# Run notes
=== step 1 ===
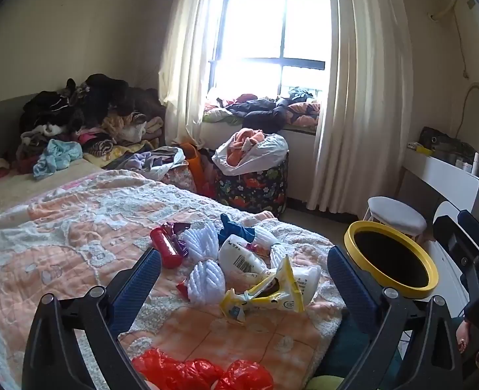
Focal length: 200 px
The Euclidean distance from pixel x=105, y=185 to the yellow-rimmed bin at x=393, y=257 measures 93.7 cm.
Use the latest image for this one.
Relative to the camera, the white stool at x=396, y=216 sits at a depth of 71.8 cm.
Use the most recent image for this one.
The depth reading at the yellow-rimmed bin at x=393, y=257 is 43.0 cm.
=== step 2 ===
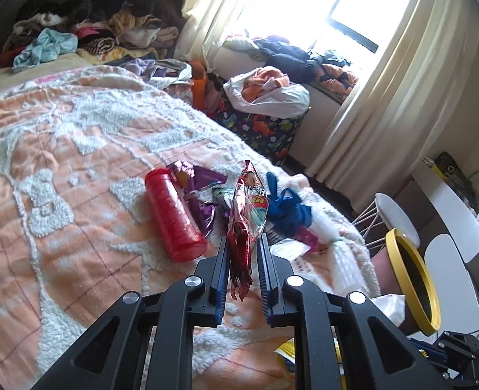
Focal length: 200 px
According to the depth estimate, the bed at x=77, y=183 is 16.2 cm from the camera.
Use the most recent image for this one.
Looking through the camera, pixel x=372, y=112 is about 98.7 cm away.
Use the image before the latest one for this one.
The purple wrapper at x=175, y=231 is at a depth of 36.4 cm.
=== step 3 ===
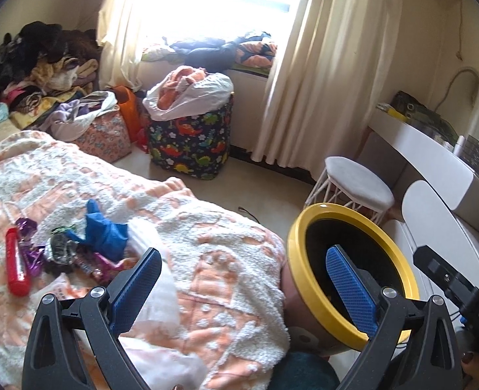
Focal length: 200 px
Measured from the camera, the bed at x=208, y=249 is 25.4 cm away.
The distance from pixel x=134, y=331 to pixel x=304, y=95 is 123.2 cm.
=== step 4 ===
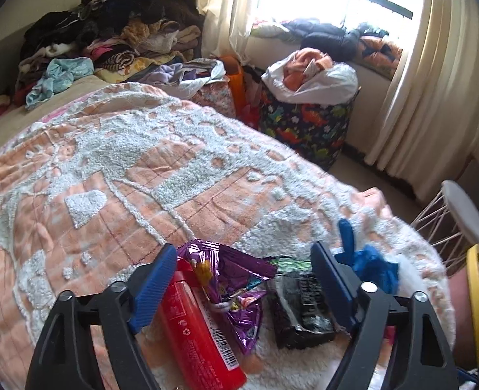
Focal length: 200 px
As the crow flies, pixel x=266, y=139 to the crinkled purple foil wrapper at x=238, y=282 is 23.8 cm.
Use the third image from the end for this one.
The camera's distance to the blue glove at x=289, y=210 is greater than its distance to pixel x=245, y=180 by 9.5 cm.
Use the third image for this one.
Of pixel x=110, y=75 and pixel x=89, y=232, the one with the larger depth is pixel x=110, y=75.
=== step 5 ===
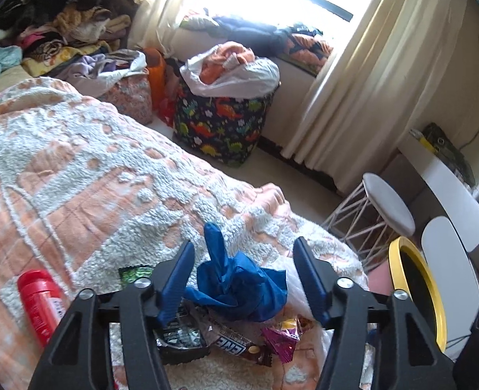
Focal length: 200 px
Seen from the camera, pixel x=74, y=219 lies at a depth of 13.0 cm.
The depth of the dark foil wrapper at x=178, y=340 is 10.0 cm.
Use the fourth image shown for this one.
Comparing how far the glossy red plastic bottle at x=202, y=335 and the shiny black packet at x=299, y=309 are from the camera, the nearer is the glossy red plastic bottle.
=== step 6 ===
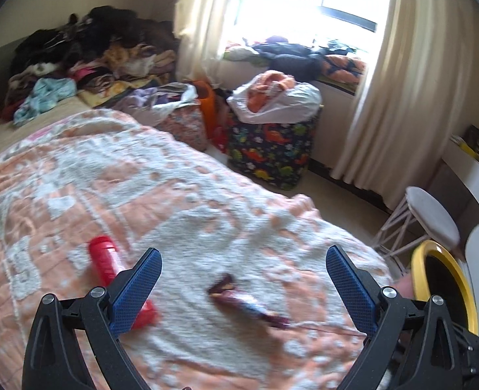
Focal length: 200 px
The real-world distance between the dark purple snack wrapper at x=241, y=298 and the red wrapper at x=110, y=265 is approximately 12.4 cm.
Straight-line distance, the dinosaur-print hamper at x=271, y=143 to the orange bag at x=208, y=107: 63.0 cm.
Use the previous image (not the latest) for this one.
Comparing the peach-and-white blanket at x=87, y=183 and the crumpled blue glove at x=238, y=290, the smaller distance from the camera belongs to the crumpled blue glove.
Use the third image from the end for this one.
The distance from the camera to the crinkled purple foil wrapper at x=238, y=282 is 11.4 cm.
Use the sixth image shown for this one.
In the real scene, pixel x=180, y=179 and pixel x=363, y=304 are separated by 27.0 cm, point to point.
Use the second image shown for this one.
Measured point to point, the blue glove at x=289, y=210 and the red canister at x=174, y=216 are 13.8 cm apart.
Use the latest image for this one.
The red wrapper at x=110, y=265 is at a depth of 14.7 cm.
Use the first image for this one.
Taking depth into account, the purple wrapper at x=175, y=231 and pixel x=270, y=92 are 222.3 cm apart.
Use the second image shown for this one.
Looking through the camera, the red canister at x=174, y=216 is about 16.5 cm away.
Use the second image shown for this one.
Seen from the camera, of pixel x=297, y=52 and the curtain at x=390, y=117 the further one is pixel x=297, y=52.
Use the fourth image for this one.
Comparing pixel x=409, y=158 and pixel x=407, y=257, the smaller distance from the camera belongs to pixel x=407, y=257.
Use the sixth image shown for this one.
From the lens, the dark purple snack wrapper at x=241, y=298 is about 16.7 cm away.
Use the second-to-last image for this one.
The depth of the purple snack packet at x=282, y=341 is 10.8 cm.
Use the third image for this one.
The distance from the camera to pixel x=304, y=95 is 103.6 cm.
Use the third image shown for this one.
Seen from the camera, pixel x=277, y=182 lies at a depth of 139.0 cm.
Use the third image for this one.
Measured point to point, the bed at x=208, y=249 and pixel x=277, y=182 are 118.7 cm apart.
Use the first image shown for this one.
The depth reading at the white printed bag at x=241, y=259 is 28.9 cm.
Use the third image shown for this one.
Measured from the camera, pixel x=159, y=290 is 15.8 cm away.
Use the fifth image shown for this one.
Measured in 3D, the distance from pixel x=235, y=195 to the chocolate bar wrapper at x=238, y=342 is 16.5 cm.
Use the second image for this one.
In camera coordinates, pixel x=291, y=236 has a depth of 22.6 cm.
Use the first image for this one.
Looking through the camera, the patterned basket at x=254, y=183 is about 126.7 cm away.
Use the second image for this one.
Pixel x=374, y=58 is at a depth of 81.5 cm.
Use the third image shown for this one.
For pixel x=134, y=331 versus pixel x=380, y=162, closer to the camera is pixel x=134, y=331.
